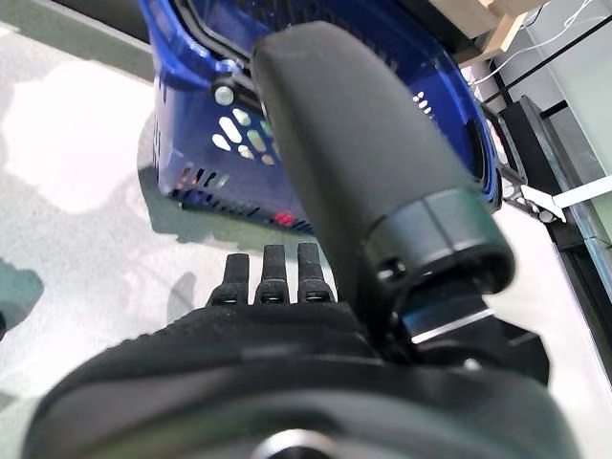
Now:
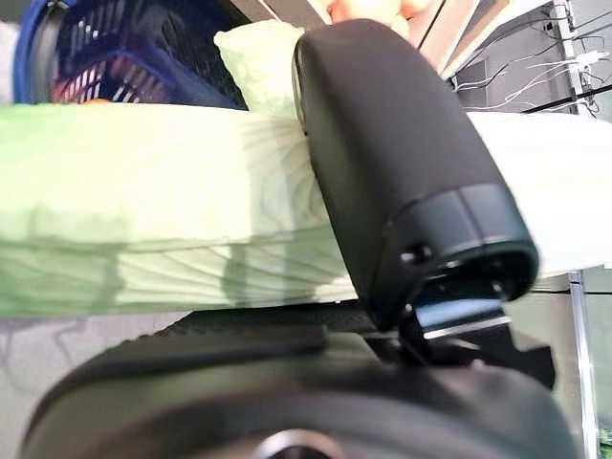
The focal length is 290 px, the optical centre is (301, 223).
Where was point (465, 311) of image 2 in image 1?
moved
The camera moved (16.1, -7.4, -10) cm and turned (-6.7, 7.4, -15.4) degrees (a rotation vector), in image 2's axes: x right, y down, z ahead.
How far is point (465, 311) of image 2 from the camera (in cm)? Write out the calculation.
Match in image 1: it moved, so can't triangulate
Depth by eye: about 5.9 cm
